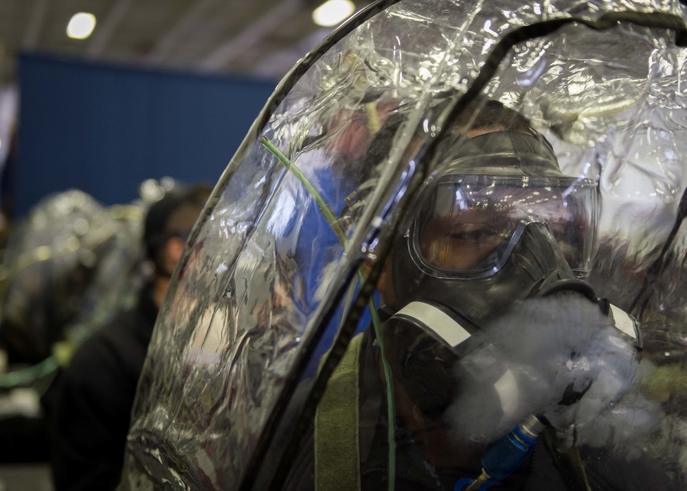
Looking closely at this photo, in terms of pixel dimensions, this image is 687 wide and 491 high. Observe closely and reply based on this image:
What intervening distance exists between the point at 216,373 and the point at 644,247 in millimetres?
540

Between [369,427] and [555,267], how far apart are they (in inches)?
10.6

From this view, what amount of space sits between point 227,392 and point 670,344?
529mm

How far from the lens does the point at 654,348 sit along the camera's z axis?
2.54 feet

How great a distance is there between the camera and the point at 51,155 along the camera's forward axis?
20.2 feet

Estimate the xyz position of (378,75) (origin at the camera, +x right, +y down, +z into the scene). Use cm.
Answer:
(4, -19, 75)

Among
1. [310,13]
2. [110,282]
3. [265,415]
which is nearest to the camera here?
[265,415]

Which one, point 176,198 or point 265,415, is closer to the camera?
point 265,415

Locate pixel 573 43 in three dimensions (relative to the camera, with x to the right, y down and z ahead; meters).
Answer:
(0.26, -0.23, 0.73)

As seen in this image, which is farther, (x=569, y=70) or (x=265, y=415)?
(x=569, y=70)

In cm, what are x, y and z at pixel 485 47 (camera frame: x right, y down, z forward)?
(15, -21, 69)

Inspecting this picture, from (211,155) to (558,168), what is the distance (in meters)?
5.85

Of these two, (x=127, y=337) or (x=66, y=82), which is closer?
(x=127, y=337)

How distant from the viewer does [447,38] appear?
750 mm

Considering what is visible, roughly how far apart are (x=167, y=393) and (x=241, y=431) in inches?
9.1

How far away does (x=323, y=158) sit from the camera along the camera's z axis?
75cm

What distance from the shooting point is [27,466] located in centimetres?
313

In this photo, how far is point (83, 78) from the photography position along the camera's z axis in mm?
5973

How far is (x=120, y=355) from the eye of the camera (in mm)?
1921

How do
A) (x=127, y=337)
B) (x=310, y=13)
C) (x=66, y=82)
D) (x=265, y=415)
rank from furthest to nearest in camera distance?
1. (x=310, y=13)
2. (x=66, y=82)
3. (x=127, y=337)
4. (x=265, y=415)

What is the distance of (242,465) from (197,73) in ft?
19.8

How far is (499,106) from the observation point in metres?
0.70

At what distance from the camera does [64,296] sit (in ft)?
12.1
